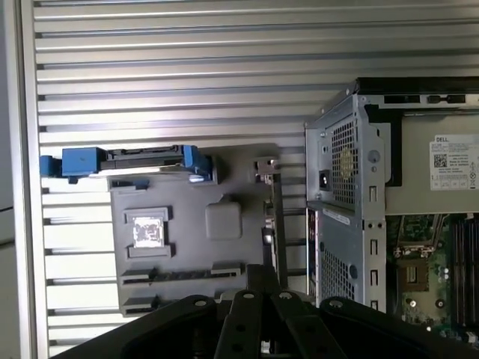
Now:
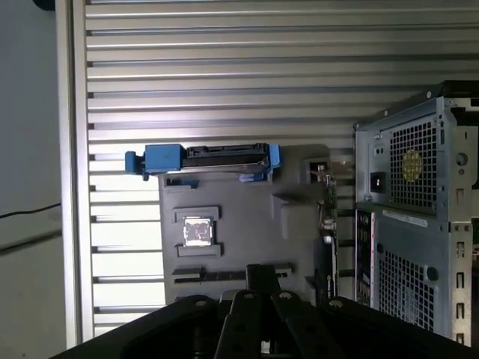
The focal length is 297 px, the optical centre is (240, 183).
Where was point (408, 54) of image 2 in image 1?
[358, 51]
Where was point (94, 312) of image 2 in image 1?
[48, 314]
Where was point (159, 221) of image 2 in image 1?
[111, 223]
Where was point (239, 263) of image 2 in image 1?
[191, 263]
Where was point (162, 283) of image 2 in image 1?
[114, 285]
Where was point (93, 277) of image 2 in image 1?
[47, 279]
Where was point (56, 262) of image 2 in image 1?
hidden
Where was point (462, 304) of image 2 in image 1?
[376, 302]
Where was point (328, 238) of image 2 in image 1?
[268, 237]
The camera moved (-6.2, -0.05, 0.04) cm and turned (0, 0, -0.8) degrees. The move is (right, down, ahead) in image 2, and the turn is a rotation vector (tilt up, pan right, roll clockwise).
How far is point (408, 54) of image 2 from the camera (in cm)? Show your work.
Match in image 1: (358, 51)
Lens distortion: small
With the camera's turn undone = (358, 51) rotated by (0, 0, 0.8) degrees = (360, 53)
Parallax in x = 360 − 408 = -48 px
Pixels from centre = 360 − 240 = 120 px
Depth = (focal length × move right − pixels from centre × move ahead) ÷ parallax = (297 × (-6.2) − 120 × 0.04) ÷ (-48) = (-1841.4 − 4.8) ÷ (-48) = -1846.2 ÷ (-48) = 38.5 cm
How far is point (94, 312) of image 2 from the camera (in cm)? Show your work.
Match in image 1: (48, 314)
Lens distortion: small
With the camera's turn undone = (48, 314) rotated by (0, 0, 0.8) degrees = (46, 311)
Parallax in x = 46 − 94 = -48 px
Pixels from centre = 46 − 240 = -194 px
Depth = (focal length × move right − pixels from centre × move ahead) ÷ parallax = (297 × (-6.2) − (-194) × 0.04) ÷ (-48) = (-1841.4 − (-7.76)) ÷ (-48) = -1833.64 ÷ (-48) = 38.2 cm
